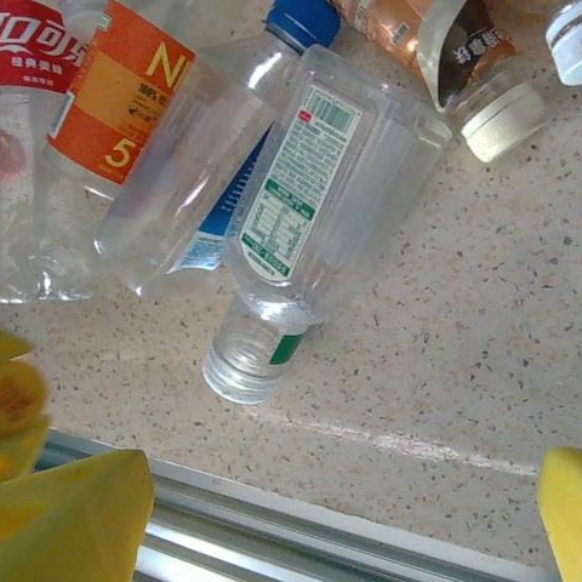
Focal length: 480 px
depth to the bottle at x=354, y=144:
17.1cm
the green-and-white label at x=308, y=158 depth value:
18.0cm
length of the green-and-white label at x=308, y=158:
7.6cm
